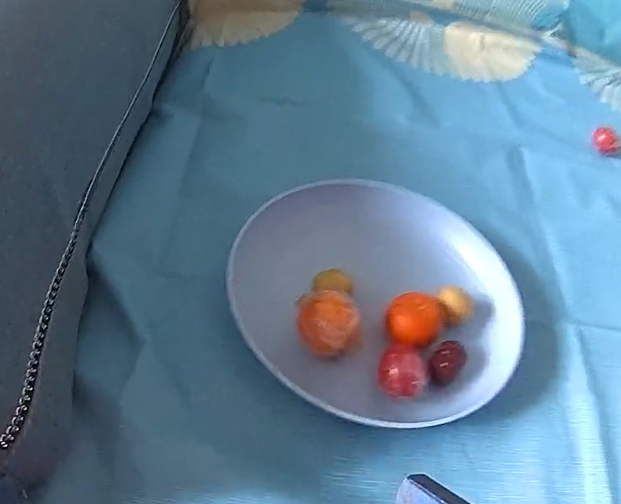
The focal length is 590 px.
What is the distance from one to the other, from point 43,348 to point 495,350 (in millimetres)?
277

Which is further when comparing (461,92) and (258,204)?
(461,92)

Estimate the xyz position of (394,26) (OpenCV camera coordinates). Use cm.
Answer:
(10.8, -27.2, 66.6)

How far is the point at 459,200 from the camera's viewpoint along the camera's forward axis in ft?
1.60

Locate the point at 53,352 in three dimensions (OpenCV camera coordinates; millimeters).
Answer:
(-139, 52, 292)

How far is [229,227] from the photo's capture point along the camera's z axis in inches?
16.60

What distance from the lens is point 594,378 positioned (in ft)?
1.25

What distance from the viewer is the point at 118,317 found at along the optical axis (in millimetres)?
345

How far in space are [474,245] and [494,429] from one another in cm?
13.5

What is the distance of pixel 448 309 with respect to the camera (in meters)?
0.38

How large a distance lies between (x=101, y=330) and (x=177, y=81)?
308 millimetres

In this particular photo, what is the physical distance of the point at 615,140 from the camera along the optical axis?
0.57 meters

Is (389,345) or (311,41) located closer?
(389,345)

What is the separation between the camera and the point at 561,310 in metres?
0.42

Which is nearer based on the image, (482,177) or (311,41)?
(482,177)

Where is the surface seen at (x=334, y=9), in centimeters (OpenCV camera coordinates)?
(3.8, -29.6, 67.1)

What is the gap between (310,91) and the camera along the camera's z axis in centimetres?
55.9

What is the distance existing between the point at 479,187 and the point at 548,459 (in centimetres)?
25.1

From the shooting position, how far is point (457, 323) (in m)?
0.38

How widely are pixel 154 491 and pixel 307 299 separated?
14.1 cm

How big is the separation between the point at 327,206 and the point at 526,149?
25.4 centimetres

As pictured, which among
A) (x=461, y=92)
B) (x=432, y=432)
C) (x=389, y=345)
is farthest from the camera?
(x=461, y=92)

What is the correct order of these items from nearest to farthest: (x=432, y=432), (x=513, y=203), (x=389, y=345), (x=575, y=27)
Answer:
(x=432, y=432) < (x=389, y=345) < (x=513, y=203) < (x=575, y=27)
